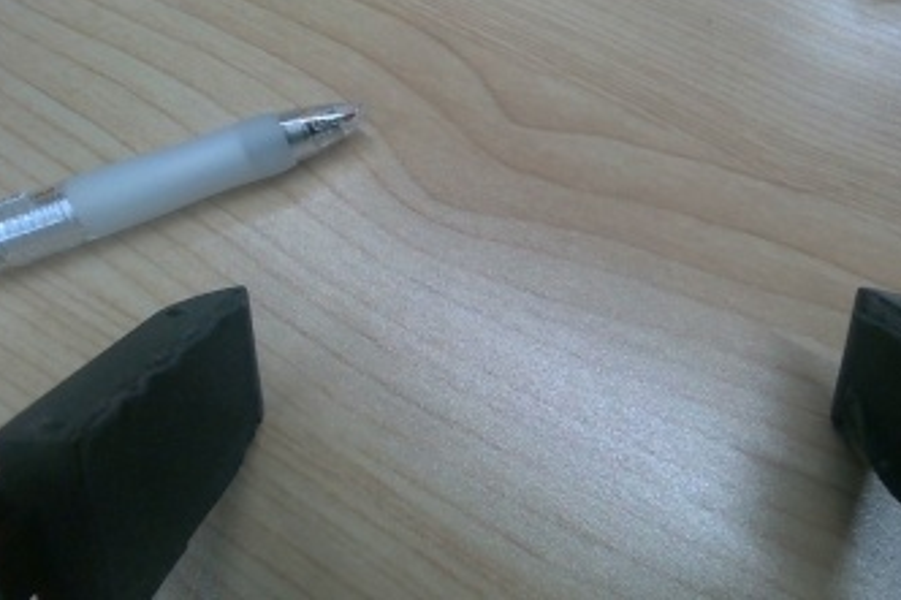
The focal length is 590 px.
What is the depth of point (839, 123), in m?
0.123
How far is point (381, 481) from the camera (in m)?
0.092
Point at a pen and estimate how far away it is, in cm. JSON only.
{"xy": [39, 223], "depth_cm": 10.4}
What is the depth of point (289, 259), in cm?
11.0
